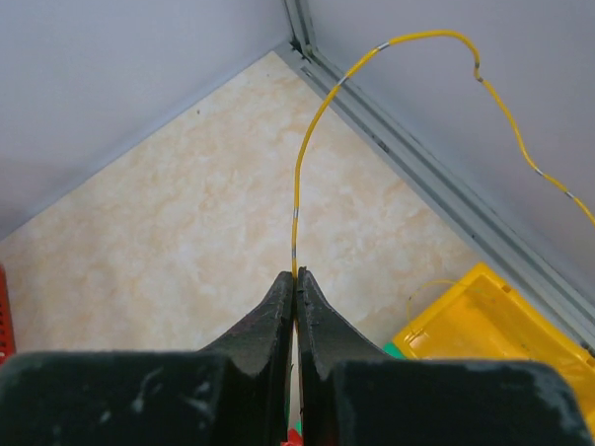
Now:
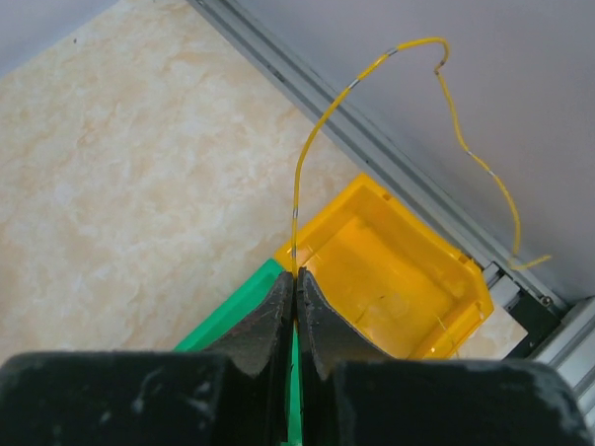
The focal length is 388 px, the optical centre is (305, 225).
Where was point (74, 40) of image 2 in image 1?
[198, 111]
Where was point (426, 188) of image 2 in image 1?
[535, 266]
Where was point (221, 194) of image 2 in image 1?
[330, 264]
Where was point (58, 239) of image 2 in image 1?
[182, 296]
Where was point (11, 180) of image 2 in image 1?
[143, 238]
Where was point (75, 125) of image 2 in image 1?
[197, 190]
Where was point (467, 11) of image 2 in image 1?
out of view
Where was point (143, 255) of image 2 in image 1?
hidden
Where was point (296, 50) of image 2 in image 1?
[399, 120]
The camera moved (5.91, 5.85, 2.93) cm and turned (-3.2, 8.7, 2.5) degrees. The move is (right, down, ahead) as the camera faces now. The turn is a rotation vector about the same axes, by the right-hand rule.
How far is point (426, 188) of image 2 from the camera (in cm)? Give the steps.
Same point in image 1: (535, 266)
Lens distortion: small
Corrected for the turn = (535, 266) rotated by (3.2, -8.7, -2.5) degrees = (462, 234)
Shift in y = 234 − 188 = 46 px
Pixels from centre = 234 − 225 = 9 px
Depth = (focal length × move down − pixels from centre × move ahead) / shift = (388 × 5.85 − 9 × 2.93) / 46 = (2269.8 − 26.37) / 46 = 2243.43 / 46 = 48.8 cm
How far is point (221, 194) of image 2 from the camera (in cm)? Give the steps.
Same point in image 1: (330, 264)
Lens distortion: small
Corrected for the turn = (330, 264) rotated by (3.2, -8.7, -2.5) degrees = (272, 242)
Shift in x = 272 − 221 = 51 px
Pixels from centre = 272 − 305 = -33 px
Depth = (focal length × move right − pixels from centre × move ahead) / shift = (388 × 5.91 − (-33) × 2.93) / 51 = (2293.08 − (-96.69)) / 51 = 2389.77 / 51 = 46.9 cm
